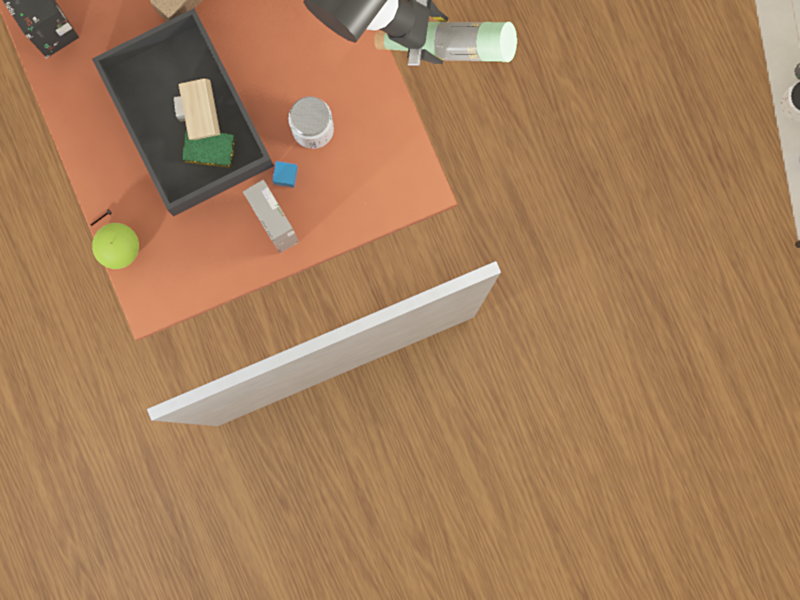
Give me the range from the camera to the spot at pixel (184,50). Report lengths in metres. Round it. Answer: ~2.8 metres
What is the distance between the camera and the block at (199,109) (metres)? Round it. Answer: ~2.7 metres
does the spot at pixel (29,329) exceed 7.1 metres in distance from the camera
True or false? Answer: false
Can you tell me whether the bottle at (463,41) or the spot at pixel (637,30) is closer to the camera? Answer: the bottle at (463,41)
